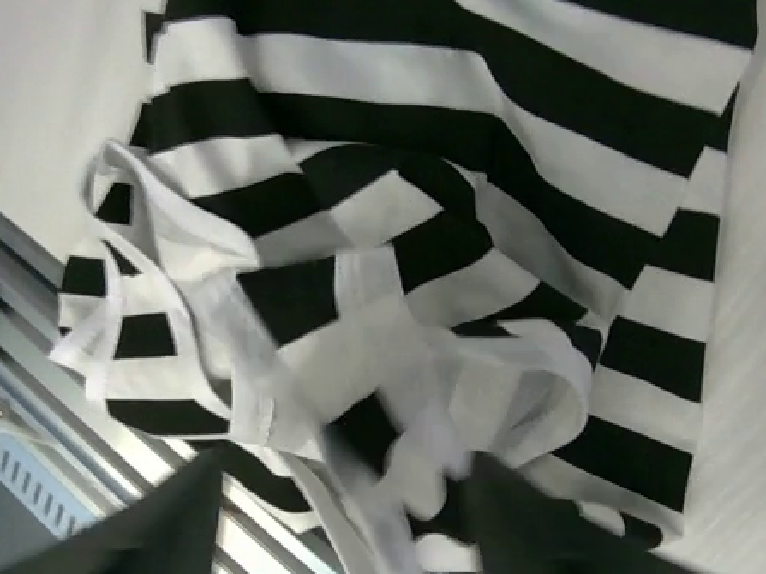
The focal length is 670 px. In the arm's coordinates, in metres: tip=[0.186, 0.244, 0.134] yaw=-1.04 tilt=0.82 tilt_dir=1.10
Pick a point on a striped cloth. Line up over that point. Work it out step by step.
Striped cloth: pixel (408, 211)
Going straight down, the gripper lands at: (459, 399)
Error right in the picture ~ -0.021 m
Error up in the picture ~ 0.057 m
Picture right, in the arm's axes = (cos(yaw), sin(yaw)) = (cos(-1.04), sin(-1.04)) = (0.506, -0.862)
Picture up, in the arm's axes = (-sin(yaw), cos(yaw)) = (0.862, 0.506)
Move = error right * picture right + error up * picture up = -0.021 * (0.506, -0.862) + 0.057 * (0.862, 0.506) = (0.039, 0.047) m
Goal = tip + move = (0.186, 0.244) + (0.039, 0.047) = (0.225, 0.291) m
Length of the move = sqrt(0.039**2 + 0.047**2) = 0.061 m
Lined up already (within 0.02 m)? 0.061 >= 0.02, so no
